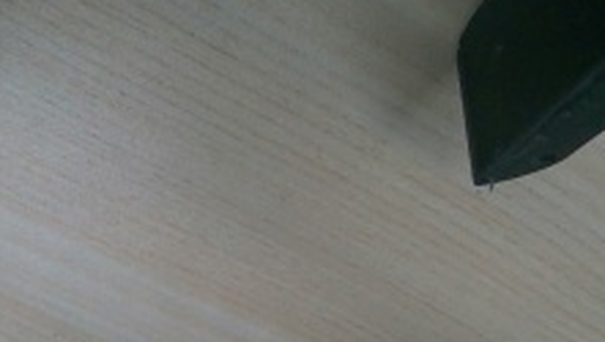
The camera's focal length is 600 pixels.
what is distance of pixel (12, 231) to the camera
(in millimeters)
Approximately 106 mm.
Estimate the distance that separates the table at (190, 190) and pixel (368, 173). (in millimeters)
Approximately 32 mm.
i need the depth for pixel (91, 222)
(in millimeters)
Approximately 107 mm.
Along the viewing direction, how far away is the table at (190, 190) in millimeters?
Approximately 107 mm.
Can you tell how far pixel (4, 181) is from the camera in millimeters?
Approximately 102 mm.
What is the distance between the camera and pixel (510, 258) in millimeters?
Approximately 121 mm.
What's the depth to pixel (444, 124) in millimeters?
Approximately 108 mm.
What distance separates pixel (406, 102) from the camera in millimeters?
Approximately 105 mm.
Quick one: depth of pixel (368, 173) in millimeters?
Approximately 110 mm.
